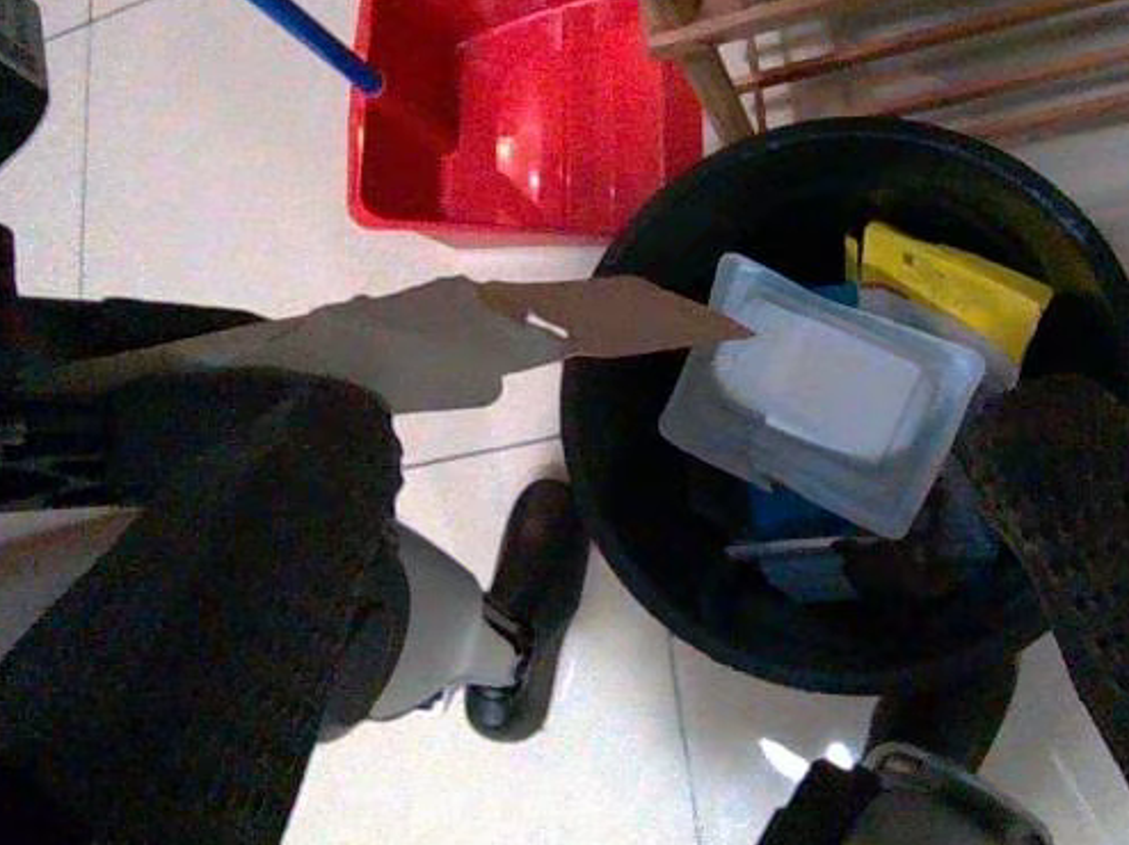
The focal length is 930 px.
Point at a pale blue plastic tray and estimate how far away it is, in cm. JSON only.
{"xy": [823, 393], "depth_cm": 51.2}
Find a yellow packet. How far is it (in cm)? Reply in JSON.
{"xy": [958, 291], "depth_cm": 49.9}
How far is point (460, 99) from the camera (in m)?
0.798
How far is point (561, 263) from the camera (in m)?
0.728
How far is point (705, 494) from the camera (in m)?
0.552
